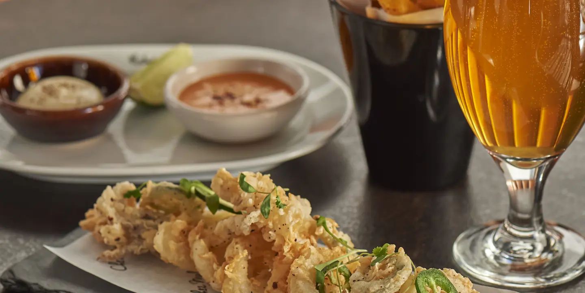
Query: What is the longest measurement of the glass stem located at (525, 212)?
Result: 48 millimetres.
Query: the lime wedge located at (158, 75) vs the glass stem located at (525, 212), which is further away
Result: The lime wedge.
